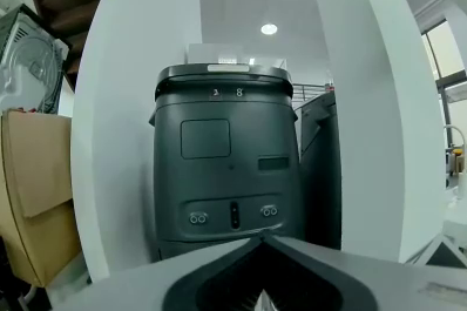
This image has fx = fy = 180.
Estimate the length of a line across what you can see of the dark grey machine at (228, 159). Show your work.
Actual span ≈ 49.9 cm
Opposite edges: (154, 162), (298, 158)
Apparent span = √((298 - 154)² + (162 - 158)²) = 144 px
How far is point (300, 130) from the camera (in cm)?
99.9
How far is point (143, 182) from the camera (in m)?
0.713
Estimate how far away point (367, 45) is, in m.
0.370
